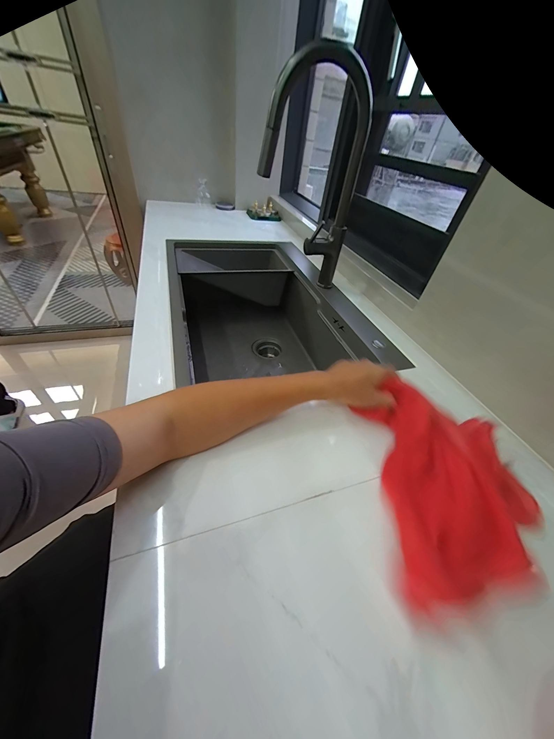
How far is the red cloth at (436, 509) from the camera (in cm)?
31.5
